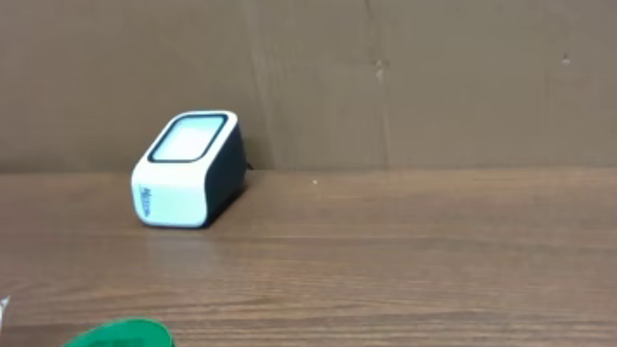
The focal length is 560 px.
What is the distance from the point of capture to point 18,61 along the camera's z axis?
0.803 metres

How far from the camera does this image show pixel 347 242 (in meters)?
0.516

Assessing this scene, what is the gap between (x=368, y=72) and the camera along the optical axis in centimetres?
62.1

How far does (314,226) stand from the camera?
1.826ft

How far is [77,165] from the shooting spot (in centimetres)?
84.3

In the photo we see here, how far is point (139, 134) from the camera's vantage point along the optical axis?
2.548 ft

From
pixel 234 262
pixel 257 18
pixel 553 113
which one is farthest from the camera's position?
pixel 257 18

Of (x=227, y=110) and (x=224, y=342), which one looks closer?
(x=224, y=342)

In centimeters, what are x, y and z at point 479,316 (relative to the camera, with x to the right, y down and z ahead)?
(12.2, 10.2, 38.8)

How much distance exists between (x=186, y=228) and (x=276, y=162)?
0.160 m

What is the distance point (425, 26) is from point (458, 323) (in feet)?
1.058

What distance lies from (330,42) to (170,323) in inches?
13.44

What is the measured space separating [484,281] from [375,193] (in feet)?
0.651

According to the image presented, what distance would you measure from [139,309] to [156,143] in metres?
0.219

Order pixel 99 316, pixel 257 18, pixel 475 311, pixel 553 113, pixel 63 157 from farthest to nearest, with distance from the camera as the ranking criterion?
pixel 63 157 → pixel 257 18 → pixel 553 113 → pixel 99 316 → pixel 475 311

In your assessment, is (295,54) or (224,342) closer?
(224,342)

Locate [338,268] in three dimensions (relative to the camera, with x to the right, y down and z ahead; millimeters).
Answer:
(27, 81, 478)

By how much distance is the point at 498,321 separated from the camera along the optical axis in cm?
37.8

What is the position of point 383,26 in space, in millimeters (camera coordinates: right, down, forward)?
(81, -155, 594)

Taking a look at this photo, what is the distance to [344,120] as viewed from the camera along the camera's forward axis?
2.151 ft

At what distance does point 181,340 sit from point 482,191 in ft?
1.059

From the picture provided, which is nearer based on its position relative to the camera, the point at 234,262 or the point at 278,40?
the point at 234,262

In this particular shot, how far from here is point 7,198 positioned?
0.774 meters
